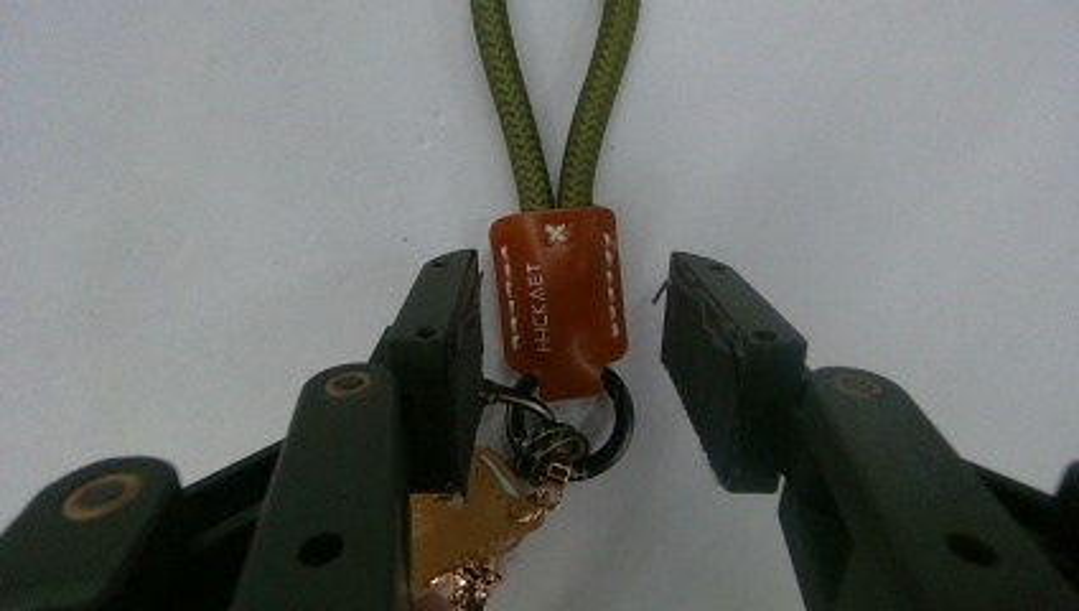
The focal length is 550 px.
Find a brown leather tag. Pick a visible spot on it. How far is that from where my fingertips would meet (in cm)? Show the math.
Where the fingertips would meet: pixel (564, 281), depth ~ 10.8 cm
Brown leather tag: pixel (553, 245), depth ~ 10.9 cm
Ahead = object depth - fingertip depth = 10.9 - 10.8 = 0.1 cm
Right of the fingertips ~ -0.2 cm
Down from the fingertips ~ -0.7 cm
Distance = sqrt(ahead**2 + right**2 + down**2) = sqrt(0.1**2 + (-0.2)**2 + (-0.7)**2) = 0.7 cm
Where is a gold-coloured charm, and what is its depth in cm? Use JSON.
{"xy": [466, 528], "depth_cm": 11.9}
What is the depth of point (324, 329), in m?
0.119
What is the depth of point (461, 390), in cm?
8.2
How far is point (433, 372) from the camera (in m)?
0.075
